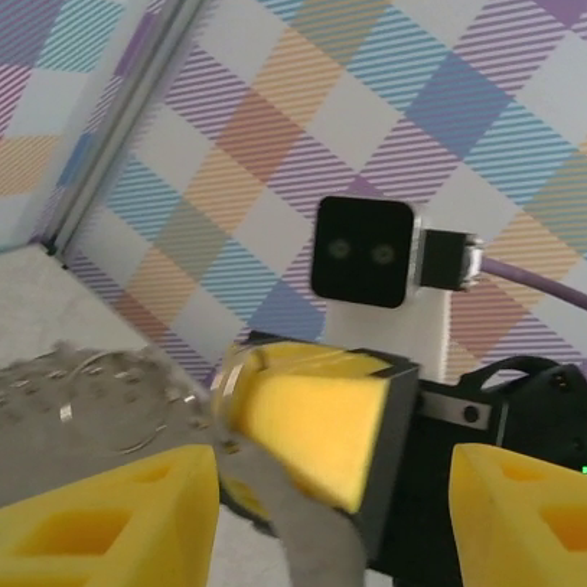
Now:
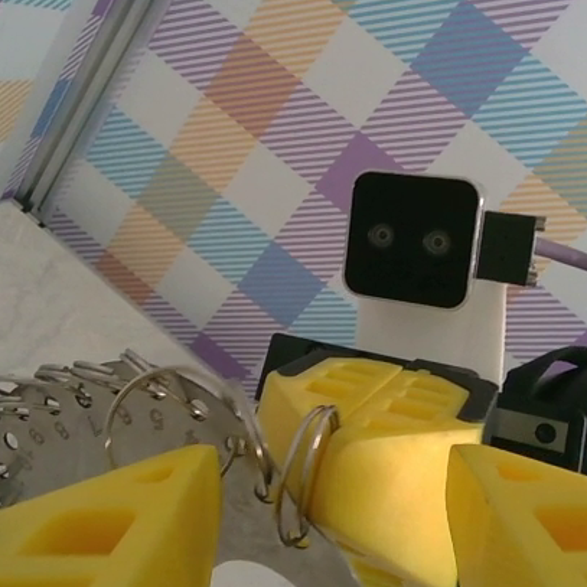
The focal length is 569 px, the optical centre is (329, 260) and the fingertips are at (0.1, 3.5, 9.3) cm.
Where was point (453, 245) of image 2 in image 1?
[396, 256]
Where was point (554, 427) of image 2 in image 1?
[478, 409]
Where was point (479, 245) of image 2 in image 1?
[420, 258]
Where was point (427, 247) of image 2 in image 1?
[375, 257]
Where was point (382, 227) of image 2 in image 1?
[340, 242]
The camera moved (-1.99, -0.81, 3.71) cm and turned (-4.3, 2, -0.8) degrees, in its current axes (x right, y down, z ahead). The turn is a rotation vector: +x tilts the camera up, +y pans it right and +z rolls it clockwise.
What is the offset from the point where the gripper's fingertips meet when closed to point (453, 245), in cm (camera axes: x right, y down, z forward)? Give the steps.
Same point in image 1: (396, 256)
Lens distortion: small
Corrected for the turn = (396, 256) rotated by (4.3, -2, 0.8) degrees = (376, 214)
Parallax in x = 376 - 453 = -77 px
Pixels from centre = 376 - 329 = 47 px
Depth = (focal length * move right - pixels from centre * move ahead) / parallax = (569 * (-1.99) - 47 * 3.71) / (-77) = (-1132.31 - 174.37) / (-77) = -1306.68 / (-77) = 17.0 cm
Right of the camera = (x - centre x) * depth / focal length = (453 - 329) * 17.0 / 569 = 3.7 cm
Down from the camera = (y - centre y) * depth / focal length = (245 - 260) * 17.0 / 569 = -0.4 cm
Offset = (right, down, depth) - fingertips = (3.7, -0.4, 17.0) - (0.1, 3.5, 9.3) = (3.6, -3.9, 7.7) cm
Would closing now pinch that exact spot? no
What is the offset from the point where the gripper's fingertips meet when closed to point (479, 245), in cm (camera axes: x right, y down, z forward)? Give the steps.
Same point in image 1: (420, 258)
Lens distortion: small
Corrected for the turn = (420, 258) rotated by (4.3, -2, 0.8) degrees = (400, 216)
Parallax in x = 400 - 479 = -79 px
Pixels from centre = 400 - 329 = 71 px
Depth = (focal length * move right - pixels from centre * move ahead) / parallax = (569 * (-1.99) - 71 * 3.71) / (-79) = (-1132.31 - 263.41) / (-79) = -1395.72 / (-79) = 17.7 cm
Right of the camera = (x - centre x) * depth / focal length = (479 - 329) * 17.7 / 569 = 4.7 cm
Down from the camera = (y - centre y) * depth / focal length = (245 - 260) * 17.7 / 569 = -0.5 cm
Offset = (right, down, depth) - fingertips = (4.7, -0.5, 17.7) - (0.1, 3.5, 9.3) = (4.6, -4.0, 8.4) cm
Would closing now pinch that exact spot? no
